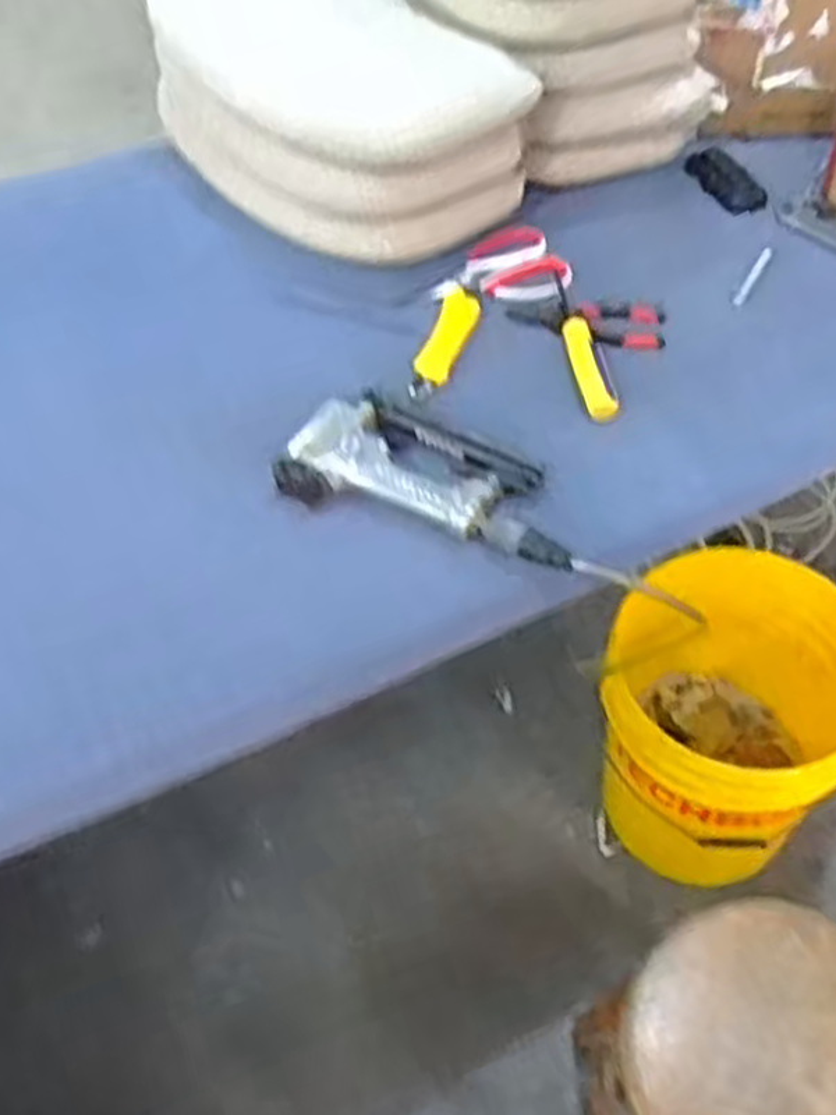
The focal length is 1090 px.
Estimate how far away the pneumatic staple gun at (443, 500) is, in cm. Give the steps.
Edge pixels: (273, 478), (572, 555)
True size: about 26.4 cm
Apparent size = sqrt((572 - 273)^2 + (555 - 478)^2) = 309 px
Distance = focal length * true size / apparent size = 1090 * 26.4 / 309 = 93.1 cm
